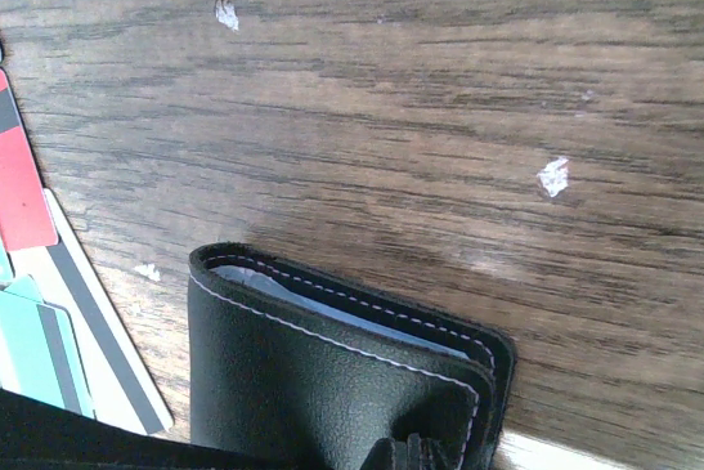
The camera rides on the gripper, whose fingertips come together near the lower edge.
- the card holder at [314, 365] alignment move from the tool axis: left: 1.8cm, up: 1.7cm
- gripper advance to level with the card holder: 0.9cm
